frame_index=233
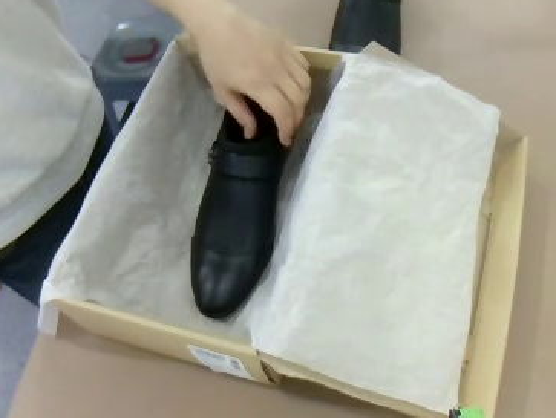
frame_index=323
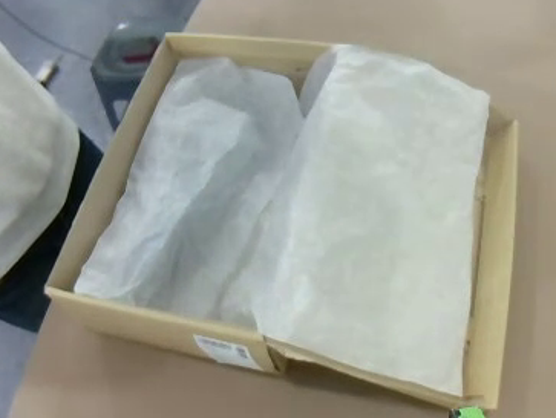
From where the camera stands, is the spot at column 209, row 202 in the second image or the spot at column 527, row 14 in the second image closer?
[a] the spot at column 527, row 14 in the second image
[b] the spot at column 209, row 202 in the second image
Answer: b
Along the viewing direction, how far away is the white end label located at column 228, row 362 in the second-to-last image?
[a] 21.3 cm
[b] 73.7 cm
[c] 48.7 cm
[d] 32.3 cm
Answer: c
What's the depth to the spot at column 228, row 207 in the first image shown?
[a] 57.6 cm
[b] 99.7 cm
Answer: a
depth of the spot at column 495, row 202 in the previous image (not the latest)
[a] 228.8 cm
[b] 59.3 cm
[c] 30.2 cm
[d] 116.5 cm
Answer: b
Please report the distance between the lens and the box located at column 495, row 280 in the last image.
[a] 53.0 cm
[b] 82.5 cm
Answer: a
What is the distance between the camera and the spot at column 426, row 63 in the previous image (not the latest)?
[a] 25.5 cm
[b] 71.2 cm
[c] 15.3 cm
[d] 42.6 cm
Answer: b
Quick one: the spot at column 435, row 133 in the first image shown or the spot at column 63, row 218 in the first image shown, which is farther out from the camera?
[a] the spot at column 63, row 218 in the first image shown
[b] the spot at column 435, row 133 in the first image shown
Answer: a
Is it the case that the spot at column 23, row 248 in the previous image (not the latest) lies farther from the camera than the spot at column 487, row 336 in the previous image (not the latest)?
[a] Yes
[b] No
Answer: a
